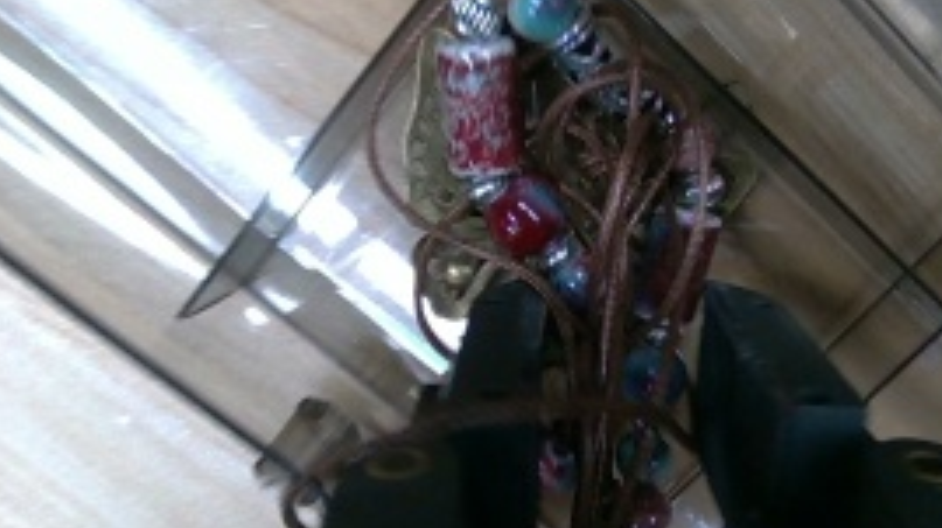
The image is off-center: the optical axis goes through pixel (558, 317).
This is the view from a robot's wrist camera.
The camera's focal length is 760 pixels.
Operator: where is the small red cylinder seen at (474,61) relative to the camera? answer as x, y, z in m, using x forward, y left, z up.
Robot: (0.085, 0.009, 0.029)
